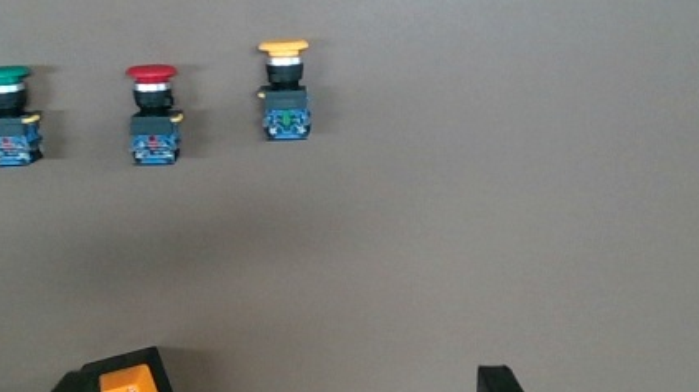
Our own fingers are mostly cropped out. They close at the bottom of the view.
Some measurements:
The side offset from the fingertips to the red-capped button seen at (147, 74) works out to 0.13 metres left.
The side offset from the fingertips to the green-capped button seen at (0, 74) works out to 0.24 metres left.
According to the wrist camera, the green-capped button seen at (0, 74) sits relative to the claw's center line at 0.08 metres up.
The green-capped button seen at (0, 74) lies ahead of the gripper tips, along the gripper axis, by 0.34 metres.
